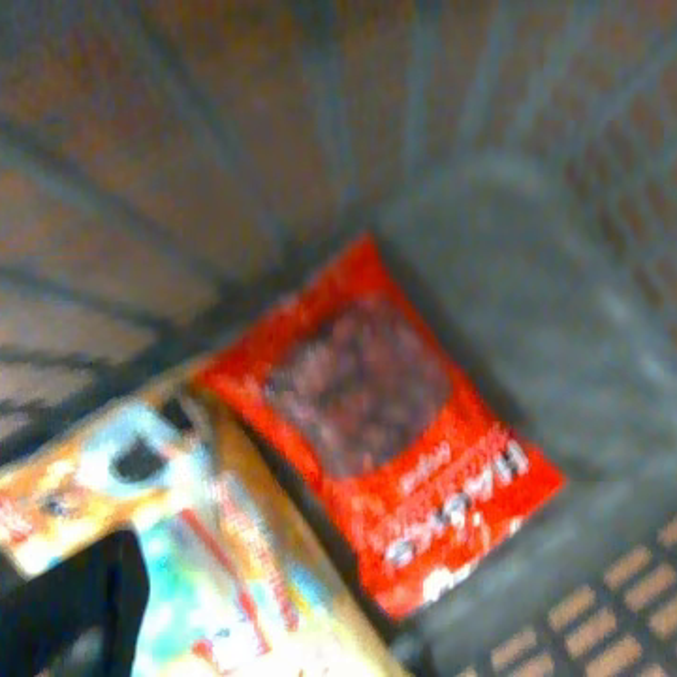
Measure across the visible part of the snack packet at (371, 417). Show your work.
True span: about 16.3 cm
Edges: (280, 305), (483, 554)
Apparent span = sqrt((483 - 280)^2 + (554 - 305)^2) = 321 px
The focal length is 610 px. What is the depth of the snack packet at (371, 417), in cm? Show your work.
Distance = focal length * true span / apparent span = 610 * 16.3 / 321 = 31.0 cm
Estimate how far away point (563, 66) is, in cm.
24.5
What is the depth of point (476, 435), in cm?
31.4
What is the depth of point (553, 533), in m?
0.339
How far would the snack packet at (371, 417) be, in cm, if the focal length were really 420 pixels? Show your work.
Distance = focal length * true span / apparent span = 420 * 16.3 / 321 = 21.3 cm
